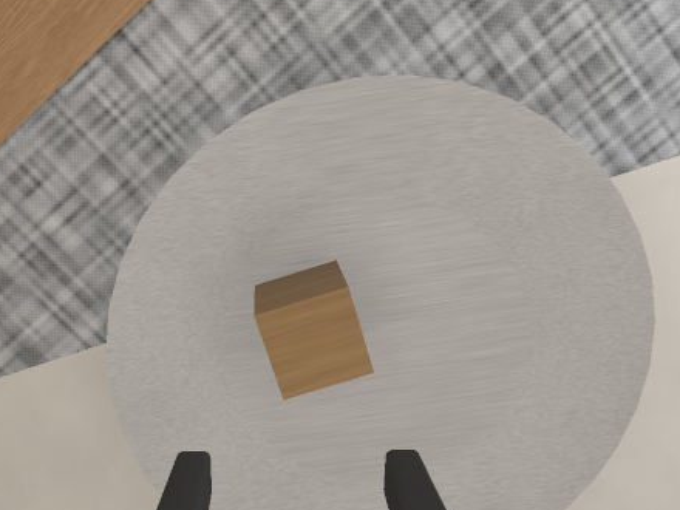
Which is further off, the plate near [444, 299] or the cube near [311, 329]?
The plate.

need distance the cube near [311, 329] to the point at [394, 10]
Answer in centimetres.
14.5 centimetres.

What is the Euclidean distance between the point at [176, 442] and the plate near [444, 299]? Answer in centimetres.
15.0 centimetres.

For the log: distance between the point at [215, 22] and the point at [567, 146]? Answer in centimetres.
16.4 centimetres.

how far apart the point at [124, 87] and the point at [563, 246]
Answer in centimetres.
21.5 centimetres.

